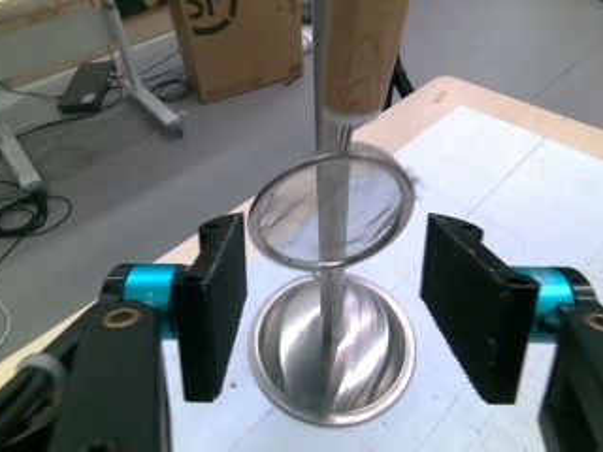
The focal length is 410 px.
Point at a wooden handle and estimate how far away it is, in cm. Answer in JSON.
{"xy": [364, 21], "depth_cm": 15.3}
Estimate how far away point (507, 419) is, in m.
0.32
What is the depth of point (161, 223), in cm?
134.2
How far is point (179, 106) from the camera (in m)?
1.81
